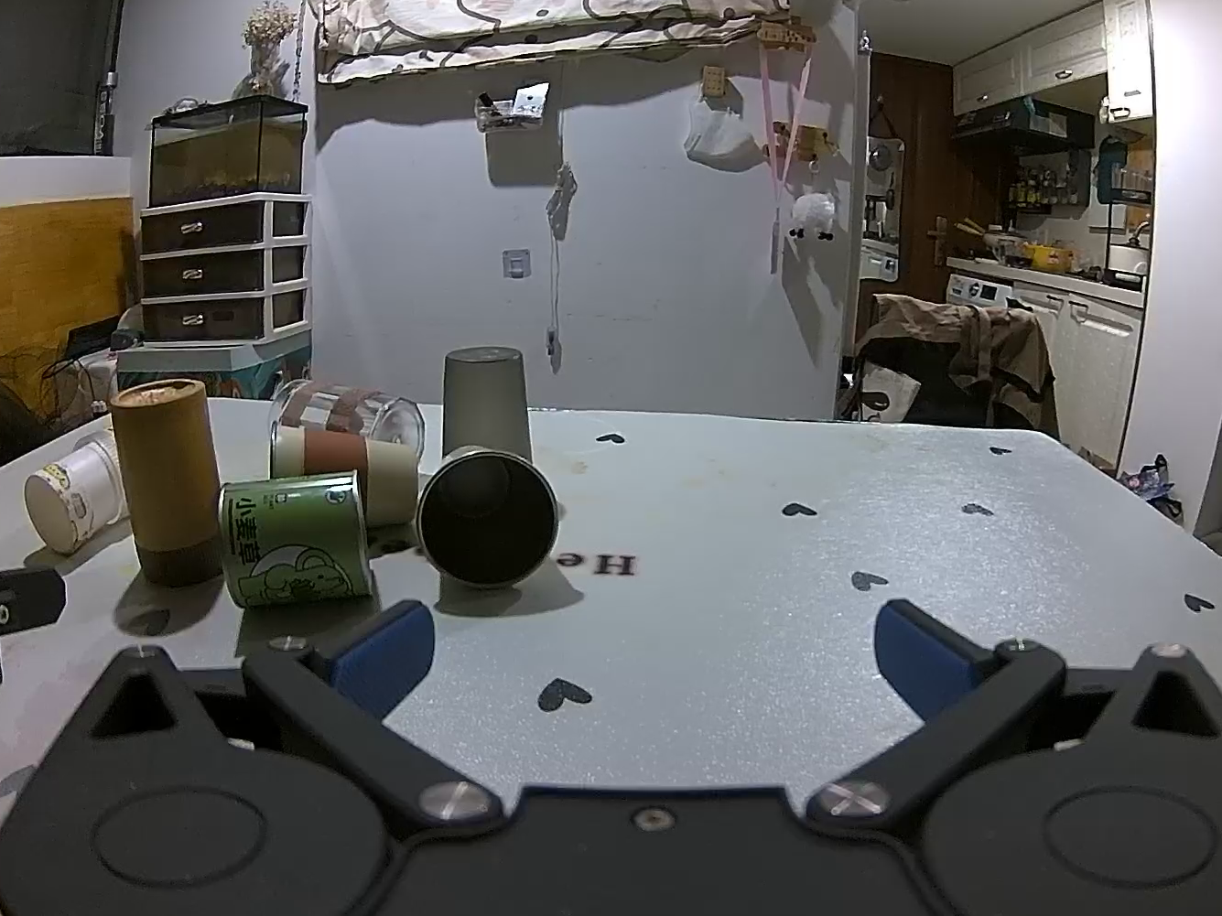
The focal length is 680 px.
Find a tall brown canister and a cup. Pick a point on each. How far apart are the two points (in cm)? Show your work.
Tall brown canister: at (159, 423), depth ≈ 33.0 cm
Cup: at (485, 513), depth ≈ 41.3 cm
Gap in the image plane ≈ 20.1 cm
Depth gap = 41.3 − 33.0 = 8.3 cm
Straight-line distance = √(gap in the image plane² + depth gap²) = √(20.1² + 8.3²) = 21.7 cm
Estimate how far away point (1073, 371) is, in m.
2.099
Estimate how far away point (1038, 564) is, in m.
0.441
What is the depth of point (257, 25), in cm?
103.4
